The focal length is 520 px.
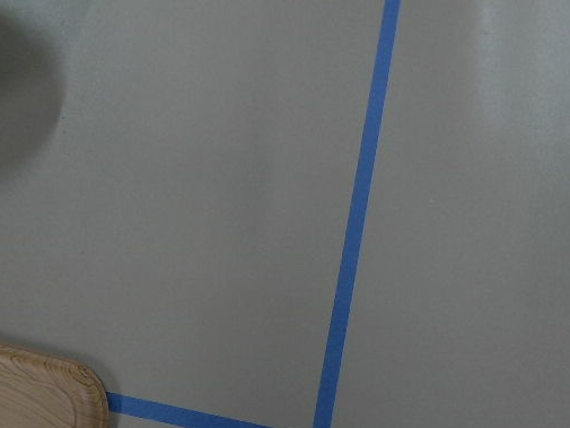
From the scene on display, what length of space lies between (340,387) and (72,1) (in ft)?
1.024

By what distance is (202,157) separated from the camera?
13.21 inches

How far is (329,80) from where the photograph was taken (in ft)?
1.118

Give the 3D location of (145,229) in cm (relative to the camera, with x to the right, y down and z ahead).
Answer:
(-8.7, 1.0, 32.8)

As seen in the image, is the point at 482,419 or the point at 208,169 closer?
the point at 482,419

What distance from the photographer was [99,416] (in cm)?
29.9

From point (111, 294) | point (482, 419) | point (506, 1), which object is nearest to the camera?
point (482, 419)

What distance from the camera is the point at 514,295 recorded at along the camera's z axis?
1.006 ft

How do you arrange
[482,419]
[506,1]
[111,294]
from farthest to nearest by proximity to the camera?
1. [506,1]
2. [111,294]
3. [482,419]

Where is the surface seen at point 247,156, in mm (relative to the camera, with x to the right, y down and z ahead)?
(-24, -37, 334)

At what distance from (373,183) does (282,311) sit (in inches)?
3.77

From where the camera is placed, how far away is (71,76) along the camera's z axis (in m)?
0.353

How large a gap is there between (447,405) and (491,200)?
4.86 inches

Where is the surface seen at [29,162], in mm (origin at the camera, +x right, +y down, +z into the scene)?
(-166, -34, 342)

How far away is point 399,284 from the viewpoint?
0.312 meters

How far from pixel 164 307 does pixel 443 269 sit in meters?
0.169

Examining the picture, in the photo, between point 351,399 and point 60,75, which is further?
point 60,75

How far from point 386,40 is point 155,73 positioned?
155 mm

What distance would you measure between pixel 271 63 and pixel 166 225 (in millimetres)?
126

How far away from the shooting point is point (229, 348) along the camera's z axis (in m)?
0.310

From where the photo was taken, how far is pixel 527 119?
32.8 centimetres

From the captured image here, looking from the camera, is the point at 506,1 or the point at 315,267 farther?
the point at 506,1

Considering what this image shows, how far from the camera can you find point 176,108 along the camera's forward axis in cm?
34.3
